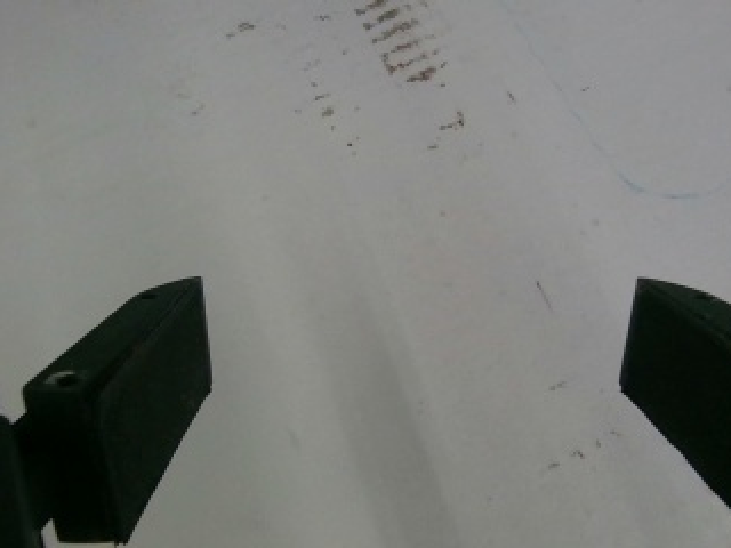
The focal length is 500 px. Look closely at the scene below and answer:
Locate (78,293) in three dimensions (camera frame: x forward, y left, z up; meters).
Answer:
(0.227, 0.131, -0.009)

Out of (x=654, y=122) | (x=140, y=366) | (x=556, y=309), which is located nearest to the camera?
(x=140, y=366)

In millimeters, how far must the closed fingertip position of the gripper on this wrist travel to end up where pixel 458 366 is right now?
109

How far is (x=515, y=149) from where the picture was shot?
0.804 feet

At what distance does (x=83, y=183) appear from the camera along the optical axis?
245 mm

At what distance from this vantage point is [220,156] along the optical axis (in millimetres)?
248

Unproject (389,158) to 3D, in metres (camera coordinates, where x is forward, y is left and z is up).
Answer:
(0.245, -0.012, 0.057)

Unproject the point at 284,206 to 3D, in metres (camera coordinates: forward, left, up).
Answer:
(0.238, 0.039, 0.032)

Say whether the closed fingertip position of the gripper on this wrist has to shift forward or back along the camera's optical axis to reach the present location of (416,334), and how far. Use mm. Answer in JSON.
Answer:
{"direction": "forward", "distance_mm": 104}

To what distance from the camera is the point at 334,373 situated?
0.695 ft

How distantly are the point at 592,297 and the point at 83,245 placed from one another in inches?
9.29

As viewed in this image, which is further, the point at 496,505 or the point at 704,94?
the point at 704,94

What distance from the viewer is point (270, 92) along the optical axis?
0.259 metres

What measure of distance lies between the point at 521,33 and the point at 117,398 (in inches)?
10.91

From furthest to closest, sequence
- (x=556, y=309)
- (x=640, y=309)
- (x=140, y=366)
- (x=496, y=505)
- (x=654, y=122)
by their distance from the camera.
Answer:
(x=654, y=122) > (x=556, y=309) > (x=496, y=505) > (x=640, y=309) > (x=140, y=366)

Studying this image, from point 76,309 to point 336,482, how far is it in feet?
0.457

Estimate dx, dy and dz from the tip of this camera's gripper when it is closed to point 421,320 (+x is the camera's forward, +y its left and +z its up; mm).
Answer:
(106, -15, -14)

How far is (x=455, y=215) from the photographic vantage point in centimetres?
23.4

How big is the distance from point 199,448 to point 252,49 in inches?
8.06

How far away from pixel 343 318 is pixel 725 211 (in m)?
0.187

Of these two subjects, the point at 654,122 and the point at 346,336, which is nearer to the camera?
the point at 346,336

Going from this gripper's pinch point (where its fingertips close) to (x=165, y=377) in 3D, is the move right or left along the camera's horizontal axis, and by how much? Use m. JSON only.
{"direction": "left", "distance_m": 0.041}

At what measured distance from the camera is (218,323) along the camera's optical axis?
0.220 m

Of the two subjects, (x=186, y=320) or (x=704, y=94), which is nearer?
(x=186, y=320)

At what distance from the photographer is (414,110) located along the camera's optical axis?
0.832 feet

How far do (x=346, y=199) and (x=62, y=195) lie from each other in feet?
0.457

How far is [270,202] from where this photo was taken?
0.239m
